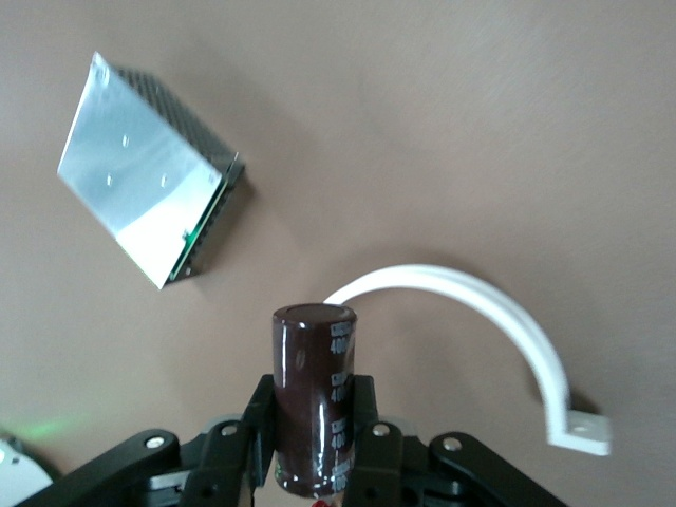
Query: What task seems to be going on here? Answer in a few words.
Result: Gripping a cylindrical part
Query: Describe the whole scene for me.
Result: A black gripper at the bottom of the view has a dark brown cylinder with pale printing between its jaws. Behind it, on a plain beige-grey surface, are a silver metal box with a perforated side at the upper left and a white curved piece at the right. There is a faint green glow near the left edge.
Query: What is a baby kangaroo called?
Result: A baby kangaroo is called a joey.
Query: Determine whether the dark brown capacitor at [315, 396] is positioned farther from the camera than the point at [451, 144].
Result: no
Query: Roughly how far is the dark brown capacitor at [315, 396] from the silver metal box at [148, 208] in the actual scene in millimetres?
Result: 200 millimetres
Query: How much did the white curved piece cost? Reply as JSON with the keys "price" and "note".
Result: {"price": null, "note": "The photo doesn't show what it cost."}
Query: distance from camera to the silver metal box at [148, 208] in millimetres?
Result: 275 millimetres
